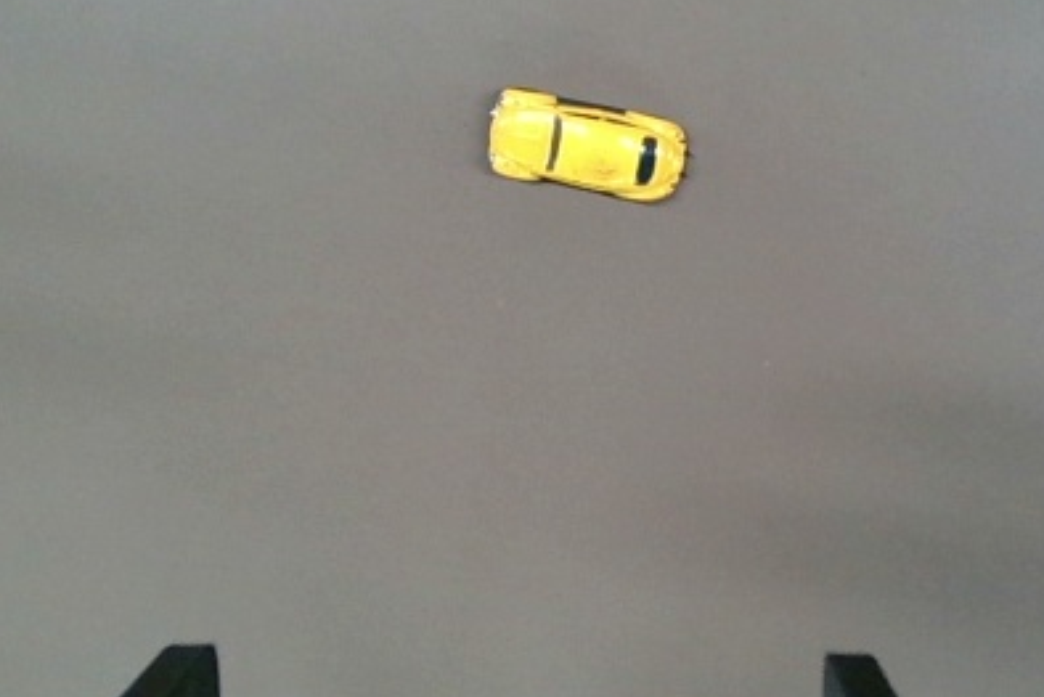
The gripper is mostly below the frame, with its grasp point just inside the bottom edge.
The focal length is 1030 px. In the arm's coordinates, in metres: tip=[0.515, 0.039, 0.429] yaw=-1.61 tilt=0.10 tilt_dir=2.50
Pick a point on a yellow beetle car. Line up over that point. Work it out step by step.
Yellow beetle car: at (547, 139)
Going straight down, the gripper lands at: (614, 253)
Offset right in the picture: about -0.035 m
Offset up in the picture: about 0.067 m
Picture right, in the arm's axes = (cos(yaw), sin(yaw)) = (cos(-1.61), sin(-1.61)) = (-0.039, -0.999)
Picture up, in the arm's axes = (-sin(yaw), cos(yaw)) = (0.999, -0.039)
Move = offset right * picture right + offset up * picture up = -0.035 * (-0.039, -0.999) + 0.067 * (0.999, -0.039) = (0.068, 0.032) m
New position = tip + move = (0.515, 0.039) + (0.068, 0.032) = (0.583, 0.071) m
Length of the move = sqrt(0.068^2 + 0.032^2) = 0.075 m
Already lined up (within 0.02 m)? 0.075 >= 0.02, so no
